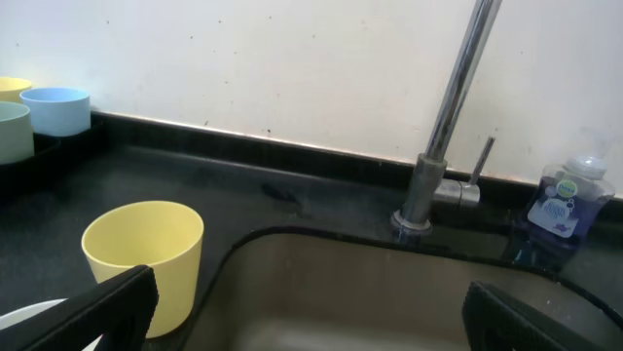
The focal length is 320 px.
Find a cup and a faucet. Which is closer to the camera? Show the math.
Cup: pixel (148, 233), depth ≈ 26.3 cm
Faucet: pixel (431, 188), depth ≈ 39.5 cm
Depths: 26.3 < 39.5
Answer: cup
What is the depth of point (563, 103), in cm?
45.1
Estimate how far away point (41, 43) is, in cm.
46.4
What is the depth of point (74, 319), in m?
0.07
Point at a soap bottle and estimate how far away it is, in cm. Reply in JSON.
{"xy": [574, 193], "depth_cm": 40.5}
